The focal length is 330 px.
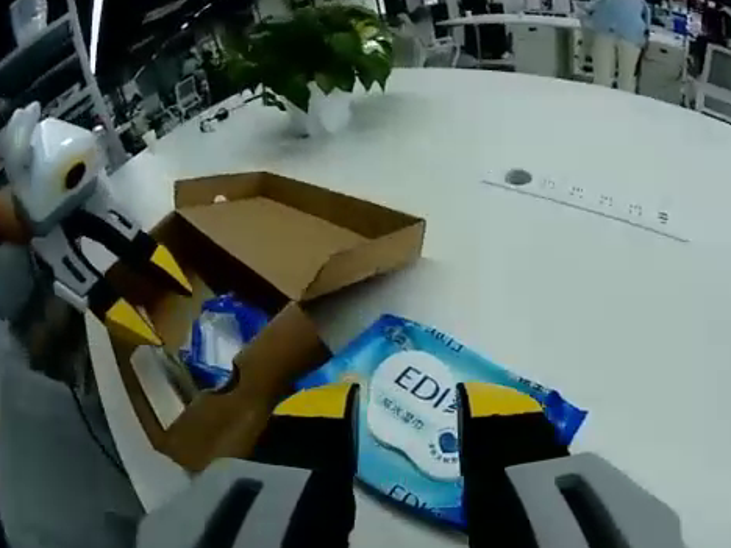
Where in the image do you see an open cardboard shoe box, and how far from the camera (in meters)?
[280,238], 0.346 meters

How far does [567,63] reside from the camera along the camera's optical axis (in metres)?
2.173

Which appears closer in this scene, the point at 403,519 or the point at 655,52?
the point at 403,519

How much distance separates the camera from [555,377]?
220 mm

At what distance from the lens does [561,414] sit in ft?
0.540

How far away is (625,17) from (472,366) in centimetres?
232.5

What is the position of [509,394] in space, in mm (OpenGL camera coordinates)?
(43, -38, -90)

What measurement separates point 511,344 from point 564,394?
2.51 inches

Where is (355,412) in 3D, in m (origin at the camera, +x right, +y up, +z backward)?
(-0.004, -0.044, -0.098)

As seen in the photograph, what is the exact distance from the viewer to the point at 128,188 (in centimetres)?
88.7

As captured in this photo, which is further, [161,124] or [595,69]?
[161,124]

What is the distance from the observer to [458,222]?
1.218 ft

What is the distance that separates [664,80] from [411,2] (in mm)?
4600

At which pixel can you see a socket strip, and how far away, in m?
[592, 202], 0.334 m

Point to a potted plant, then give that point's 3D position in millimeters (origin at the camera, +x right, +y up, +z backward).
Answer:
[319, 50], at (-99, 411, -510)

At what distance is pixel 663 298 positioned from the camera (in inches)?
8.70

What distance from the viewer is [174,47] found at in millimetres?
4314

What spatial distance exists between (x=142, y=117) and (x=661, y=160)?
5.909 metres

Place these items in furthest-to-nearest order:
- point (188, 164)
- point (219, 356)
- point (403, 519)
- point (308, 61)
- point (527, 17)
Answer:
point (527, 17) → point (188, 164) → point (308, 61) → point (219, 356) → point (403, 519)

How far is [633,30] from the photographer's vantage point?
106.5cm
